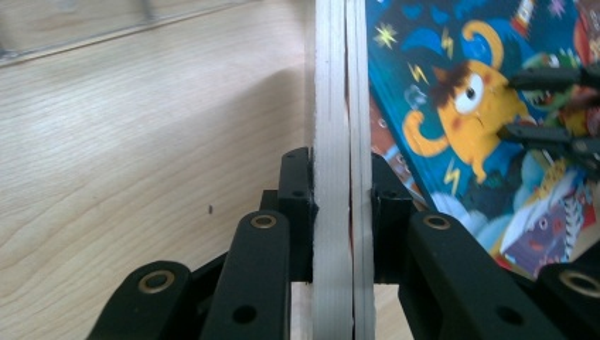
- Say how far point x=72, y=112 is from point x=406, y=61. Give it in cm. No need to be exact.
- ~22 cm
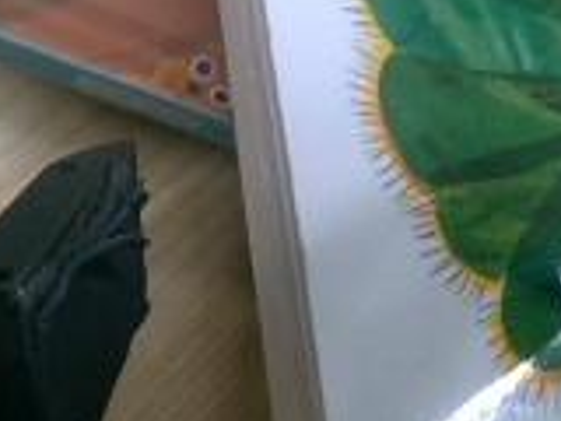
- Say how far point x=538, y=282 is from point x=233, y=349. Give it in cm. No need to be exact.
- ~6 cm
